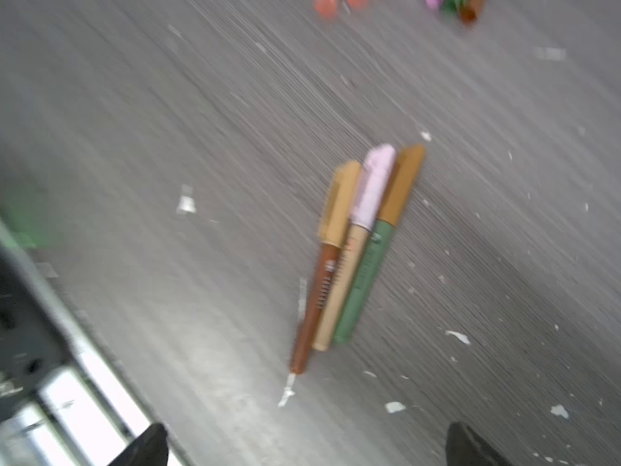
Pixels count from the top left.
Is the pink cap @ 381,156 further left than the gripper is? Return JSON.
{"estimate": false}

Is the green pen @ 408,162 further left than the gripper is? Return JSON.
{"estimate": false}

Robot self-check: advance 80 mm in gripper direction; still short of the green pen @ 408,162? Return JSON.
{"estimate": true}

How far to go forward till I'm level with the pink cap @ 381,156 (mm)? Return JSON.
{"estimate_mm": 161}

